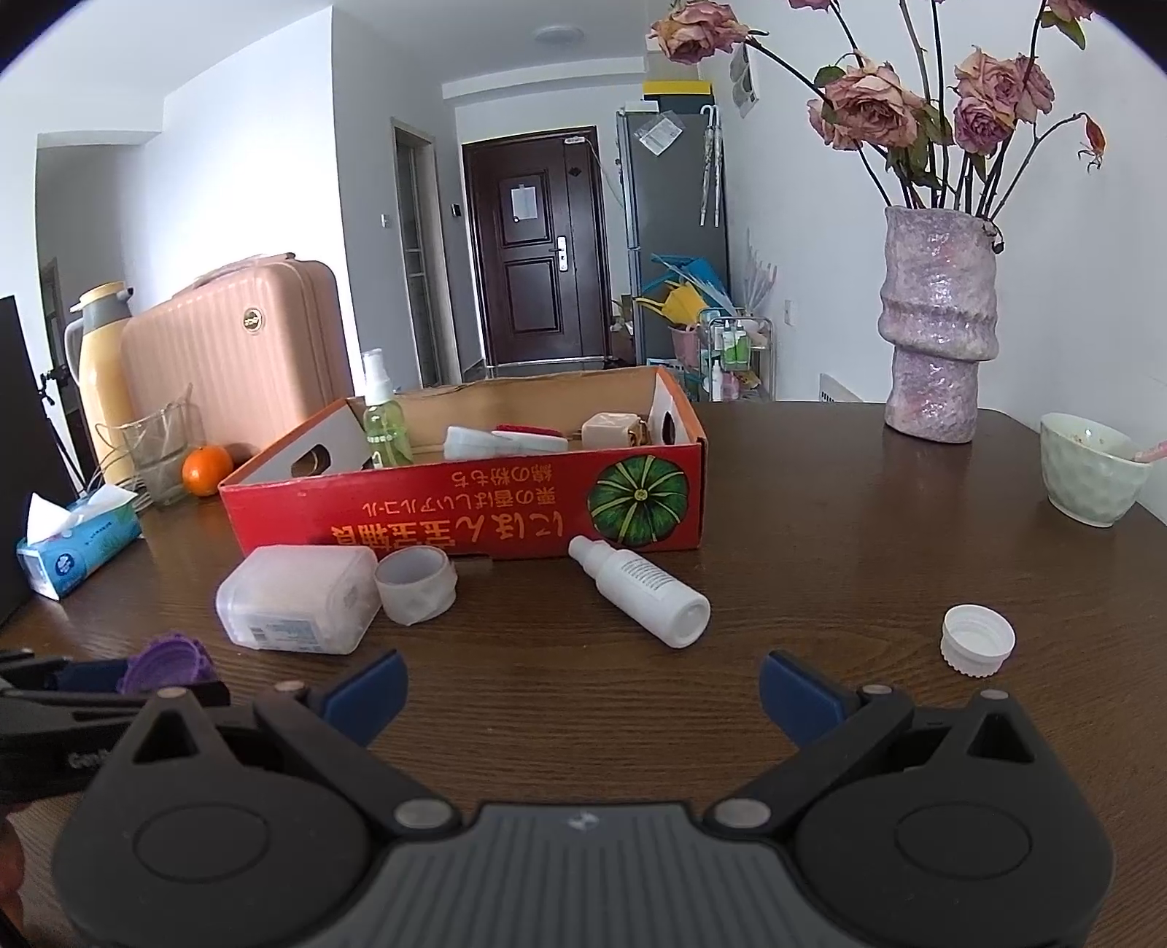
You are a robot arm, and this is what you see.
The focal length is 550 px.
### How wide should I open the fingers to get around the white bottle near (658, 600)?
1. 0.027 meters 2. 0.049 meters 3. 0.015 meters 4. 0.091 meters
1

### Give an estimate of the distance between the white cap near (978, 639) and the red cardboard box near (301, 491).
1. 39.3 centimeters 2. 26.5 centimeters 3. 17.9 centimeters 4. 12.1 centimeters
1

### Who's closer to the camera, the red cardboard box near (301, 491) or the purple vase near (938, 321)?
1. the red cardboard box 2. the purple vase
1

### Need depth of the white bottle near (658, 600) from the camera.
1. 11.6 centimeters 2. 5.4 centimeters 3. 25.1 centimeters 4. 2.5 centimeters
3

